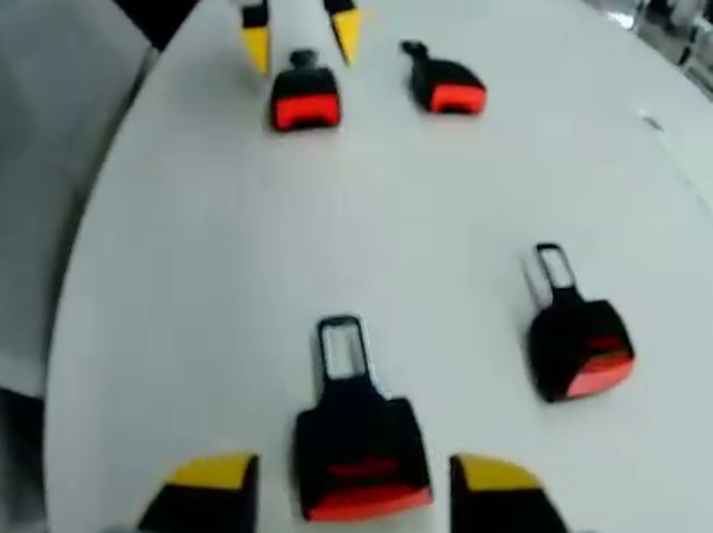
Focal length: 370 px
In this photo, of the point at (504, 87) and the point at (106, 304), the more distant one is the point at (504, 87).
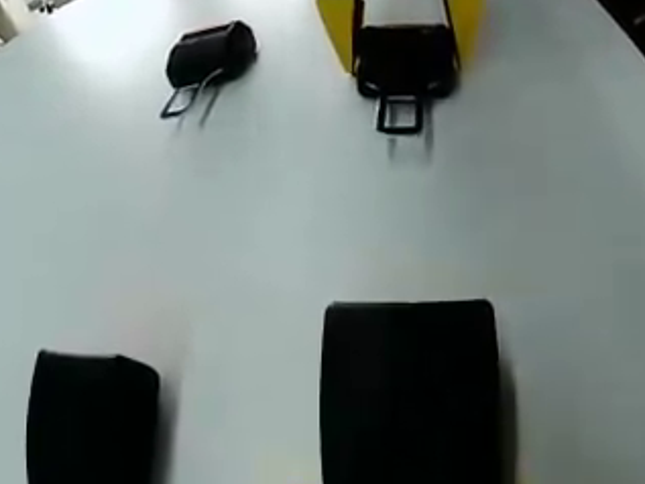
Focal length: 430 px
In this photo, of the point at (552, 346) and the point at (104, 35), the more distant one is the point at (104, 35).
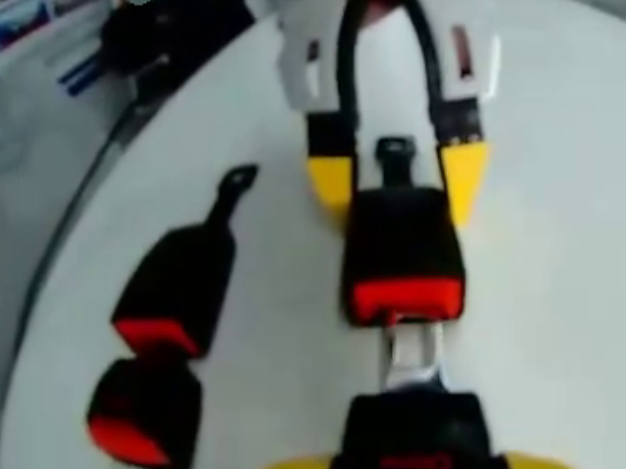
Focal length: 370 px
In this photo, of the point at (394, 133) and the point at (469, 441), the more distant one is the point at (394, 133).
